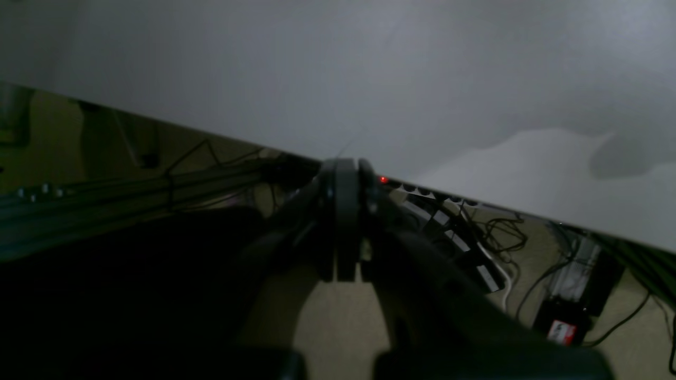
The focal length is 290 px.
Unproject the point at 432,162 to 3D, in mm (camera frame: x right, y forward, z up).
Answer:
(42, 135, 15)

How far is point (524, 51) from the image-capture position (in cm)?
11.6

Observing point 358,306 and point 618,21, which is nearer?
point 618,21

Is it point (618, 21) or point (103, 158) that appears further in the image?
point (103, 158)

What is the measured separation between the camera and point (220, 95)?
17.2 cm

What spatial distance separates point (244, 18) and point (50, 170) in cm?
165.7

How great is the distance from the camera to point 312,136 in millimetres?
155

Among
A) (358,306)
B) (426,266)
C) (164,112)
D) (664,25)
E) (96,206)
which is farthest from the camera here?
(358,306)

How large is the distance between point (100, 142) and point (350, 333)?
1.321m

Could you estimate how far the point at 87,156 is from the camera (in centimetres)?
128.3

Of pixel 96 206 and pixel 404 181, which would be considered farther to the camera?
pixel 96 206

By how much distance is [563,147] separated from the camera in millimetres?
116

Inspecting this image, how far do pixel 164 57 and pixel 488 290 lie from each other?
89.4 centimetres

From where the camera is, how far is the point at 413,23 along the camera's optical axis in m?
0.129

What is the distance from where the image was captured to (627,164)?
0.109 m

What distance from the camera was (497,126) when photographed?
123 millimetres

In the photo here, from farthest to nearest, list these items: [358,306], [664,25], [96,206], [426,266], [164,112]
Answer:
[358,306] > [96,206] > [164,112] > [664,25] > [426,266]

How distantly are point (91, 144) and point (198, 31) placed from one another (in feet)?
4.947

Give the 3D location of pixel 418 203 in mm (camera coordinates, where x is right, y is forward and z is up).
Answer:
(222, 852, -31)

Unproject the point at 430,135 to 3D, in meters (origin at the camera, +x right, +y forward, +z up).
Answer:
(0.041, 0.134, 0.027)

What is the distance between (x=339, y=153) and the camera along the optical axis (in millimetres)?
151

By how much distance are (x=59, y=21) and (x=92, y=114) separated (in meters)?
1.358

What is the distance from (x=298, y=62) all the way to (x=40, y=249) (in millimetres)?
429
